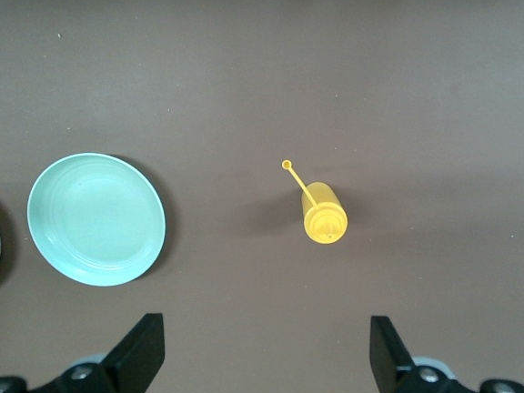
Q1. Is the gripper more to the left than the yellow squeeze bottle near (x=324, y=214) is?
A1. yes

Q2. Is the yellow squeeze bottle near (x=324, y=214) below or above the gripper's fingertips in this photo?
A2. above

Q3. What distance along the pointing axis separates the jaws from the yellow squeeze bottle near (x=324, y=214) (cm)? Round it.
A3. roughly 22 centimetres

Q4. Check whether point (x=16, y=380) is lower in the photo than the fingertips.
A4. yes

